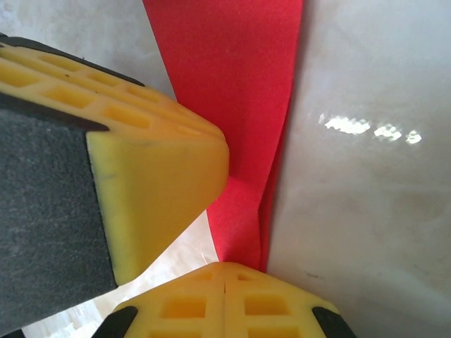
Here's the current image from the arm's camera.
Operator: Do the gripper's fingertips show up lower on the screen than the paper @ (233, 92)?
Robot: Yes.
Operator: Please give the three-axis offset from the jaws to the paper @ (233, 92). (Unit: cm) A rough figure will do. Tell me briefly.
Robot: To get to the paper @ (233, 92): 0 cm to the right, 6 cm up and 1 cm forward.
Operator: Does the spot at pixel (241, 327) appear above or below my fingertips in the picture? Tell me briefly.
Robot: The spot at pixel (241, 327) appears below the fingertips in the picture.
